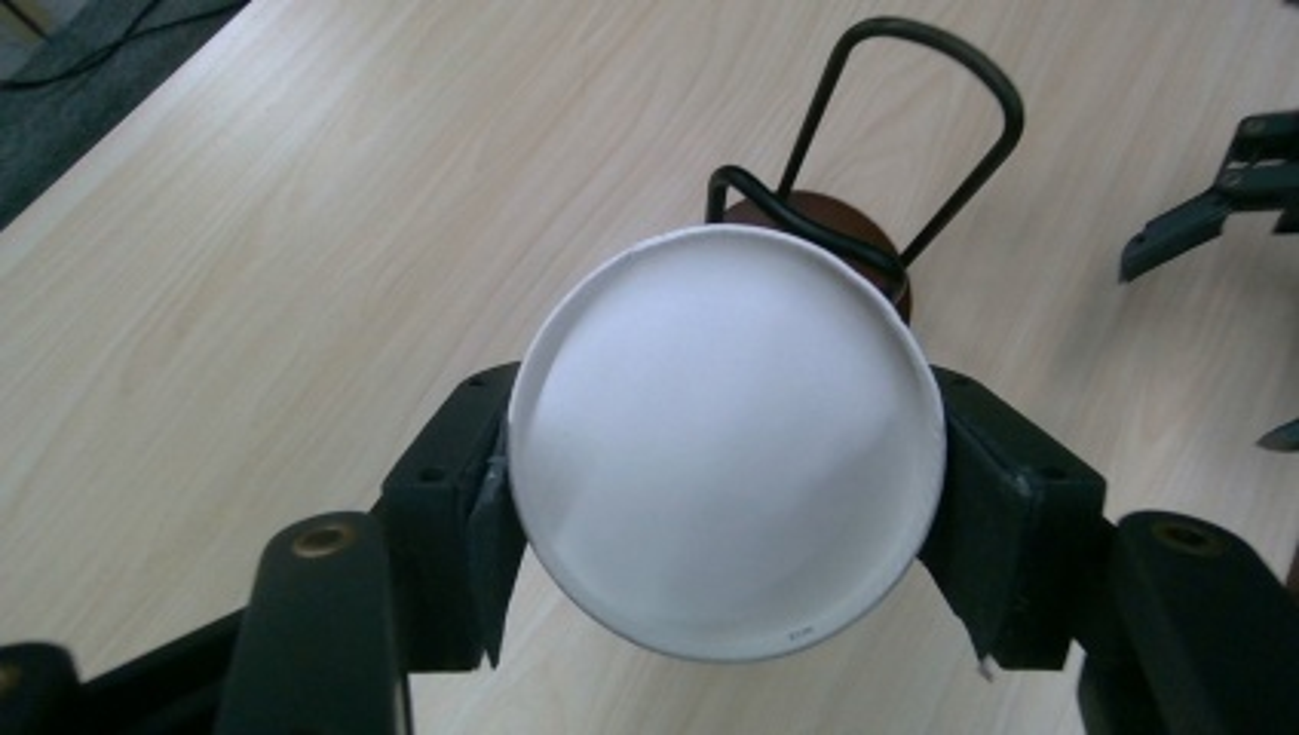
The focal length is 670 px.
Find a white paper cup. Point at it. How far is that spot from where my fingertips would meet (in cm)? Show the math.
Where the fingertips would meet: pixel (706, 412), depth ≈ 11.4 cm
White paper cup: pixel (727, 439), depth ≈ 8.4 cm
Forward = object depth - fingertip depth = 8.4 - 11.4 = -3.0 cm
Right of the fingertips ≈ 0.0 cm
Down from the fingertips ≈ 0.2 cm
Distance = sqrt(forward^2 + right^2 + down^2) = sqrt((-3.0)^2 + 0.0^2 + 0.2^2) = 3.0 cm
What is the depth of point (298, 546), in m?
0.07
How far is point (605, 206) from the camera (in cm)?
34.0
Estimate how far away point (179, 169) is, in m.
0.34
